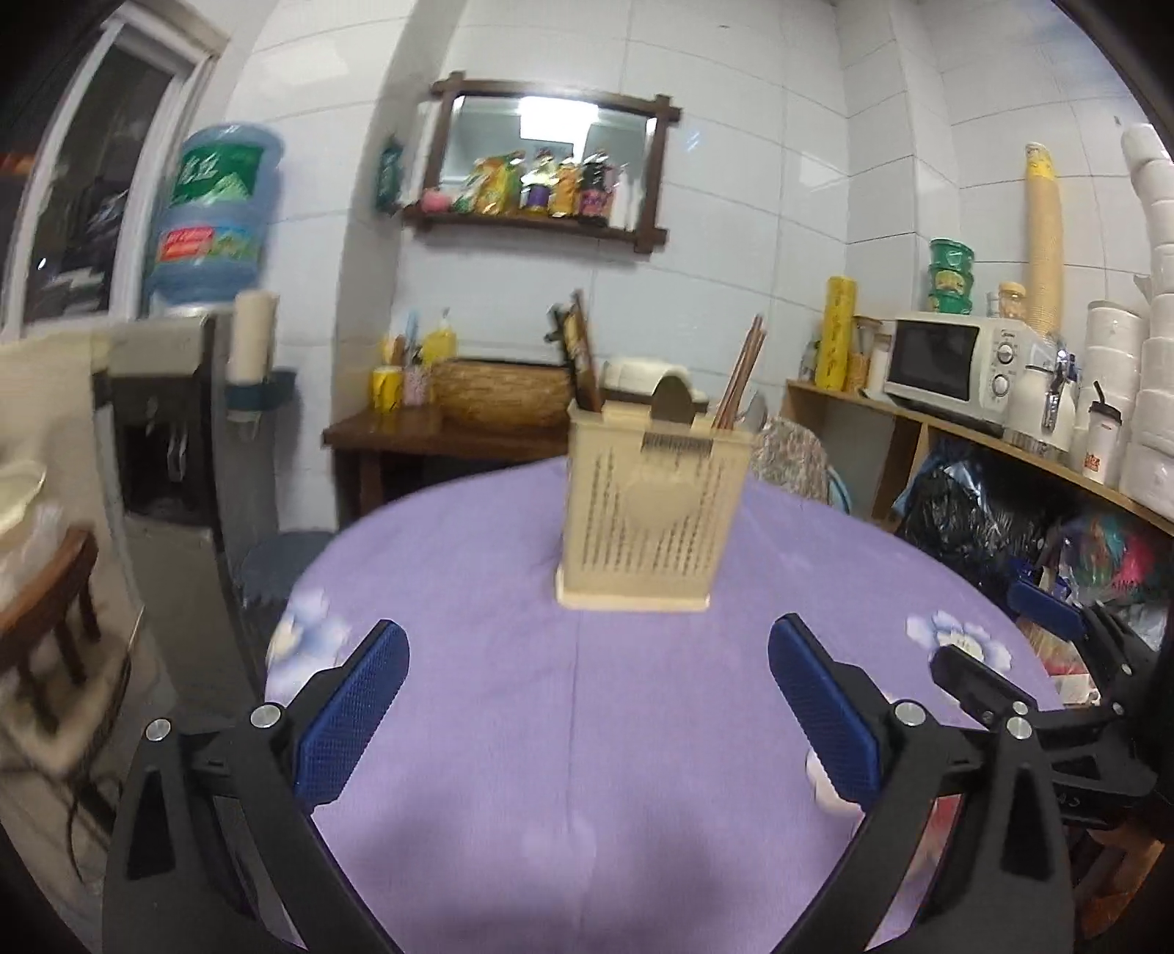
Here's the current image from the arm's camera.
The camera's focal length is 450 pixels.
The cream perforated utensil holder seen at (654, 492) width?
Approximately 13.0cm.
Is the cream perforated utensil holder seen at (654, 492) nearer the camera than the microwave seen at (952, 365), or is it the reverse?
The cream perforated utensil holder.
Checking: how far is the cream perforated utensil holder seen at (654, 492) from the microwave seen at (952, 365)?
Approximately 98.1cm.
